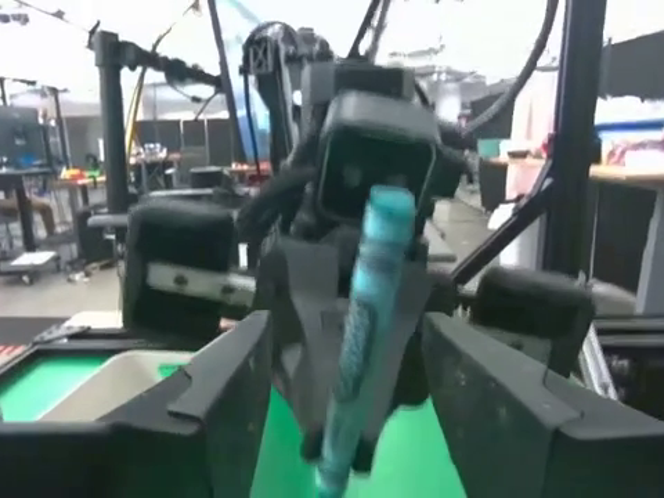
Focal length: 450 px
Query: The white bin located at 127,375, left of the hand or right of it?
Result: left
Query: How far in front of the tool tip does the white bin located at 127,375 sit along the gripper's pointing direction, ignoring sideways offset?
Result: 29 centimeters
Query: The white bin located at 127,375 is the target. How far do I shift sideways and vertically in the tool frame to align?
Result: left by 20 centimeters, then down by 22 centimeters
